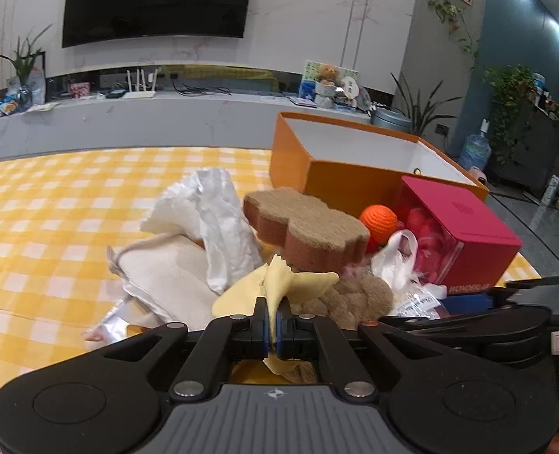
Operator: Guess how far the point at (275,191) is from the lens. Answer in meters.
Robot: 0.31m.
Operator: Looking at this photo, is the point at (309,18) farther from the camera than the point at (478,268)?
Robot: Yes.
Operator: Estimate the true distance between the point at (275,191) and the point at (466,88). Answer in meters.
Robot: 2.68m.
